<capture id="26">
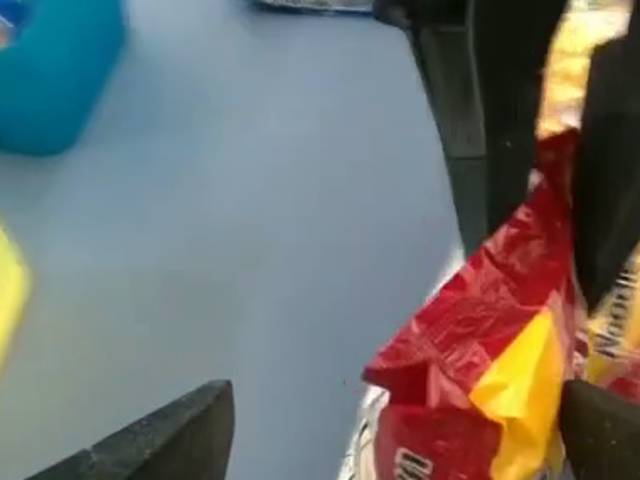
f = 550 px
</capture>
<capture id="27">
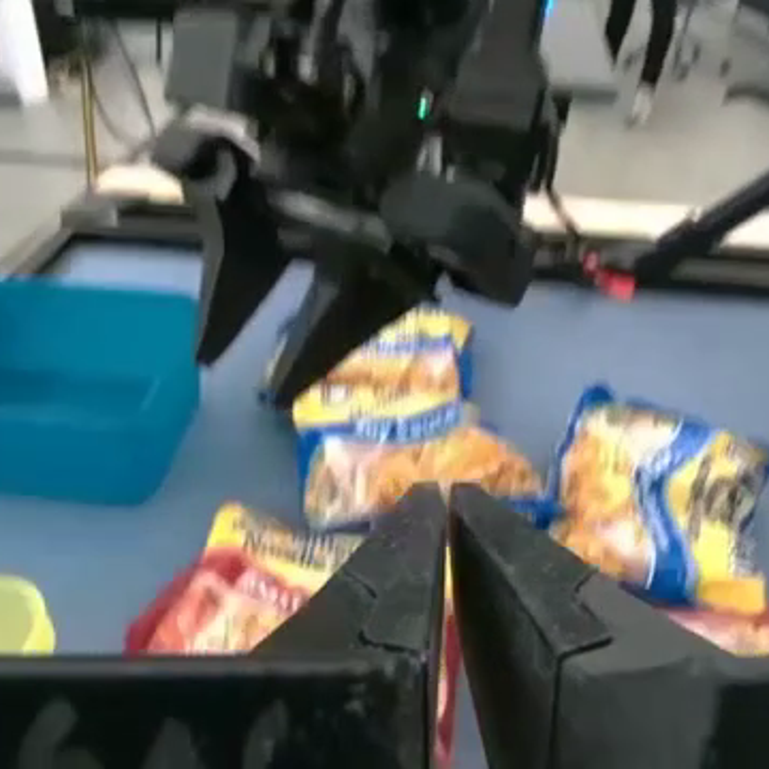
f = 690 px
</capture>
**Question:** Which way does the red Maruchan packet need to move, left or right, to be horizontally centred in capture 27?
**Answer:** Right.

